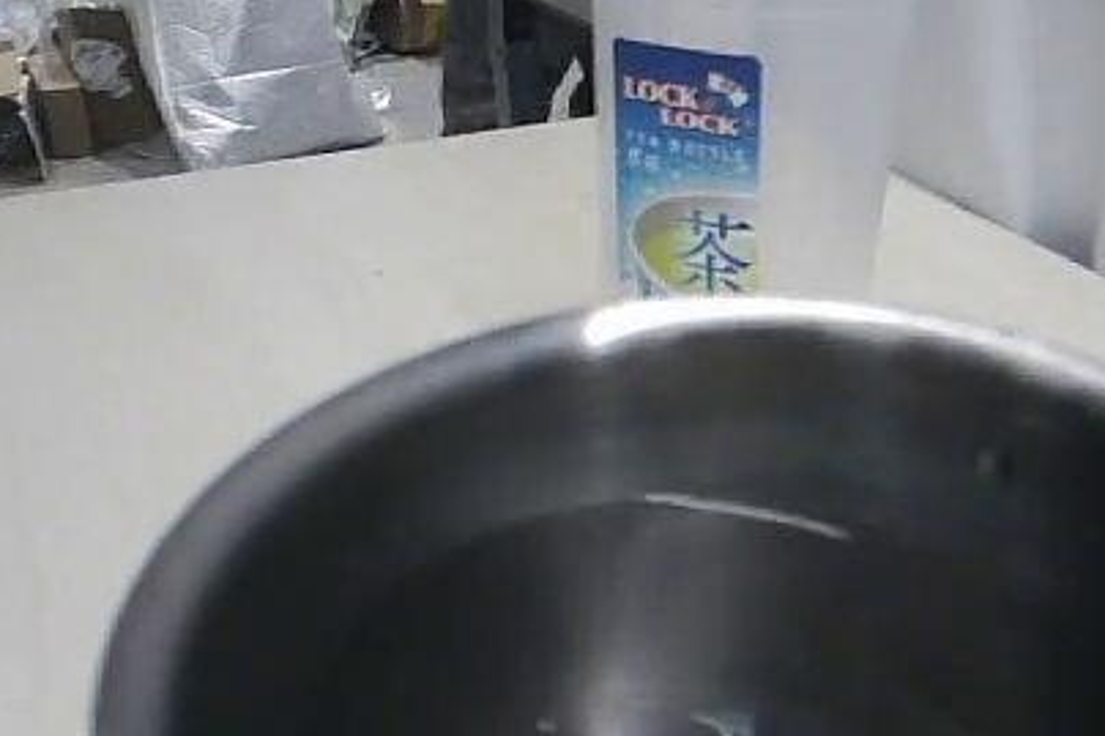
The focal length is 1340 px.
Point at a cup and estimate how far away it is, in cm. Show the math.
Location: (756, 86)
Edge pixels: (600, 80), (895, 80)
Apparent size = 895 - 600 = 295 px
Real size ≈ 7.1 cm
Distance from the camera = focal length * real size / apparent size = 1340 * 7.1 / 295 = 32.3 cm
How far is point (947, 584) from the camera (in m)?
0.130
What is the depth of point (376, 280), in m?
0.500
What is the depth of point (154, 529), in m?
0.361
